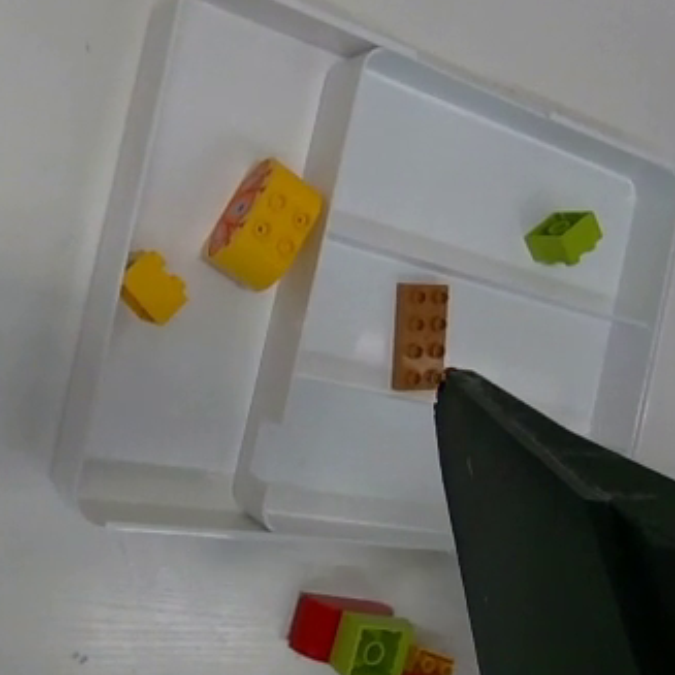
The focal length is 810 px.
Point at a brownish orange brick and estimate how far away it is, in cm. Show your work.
Pixel: (418, 333)
Endpoints: (417, 390), (423, 283)
Span in the image = sqrt((423 - 417)^2 + (390 - 283)^2) = 107 px
Physical span ≈ 6.3 cm
Depth = focal length * physical span / span in the image = 810 * 6.3 / 107 = 47.7 cm
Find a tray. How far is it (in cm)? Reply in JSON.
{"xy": [162, 502], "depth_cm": 42.8}
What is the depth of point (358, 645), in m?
0.443
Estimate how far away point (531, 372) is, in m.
0.533
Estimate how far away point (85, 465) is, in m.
0.411
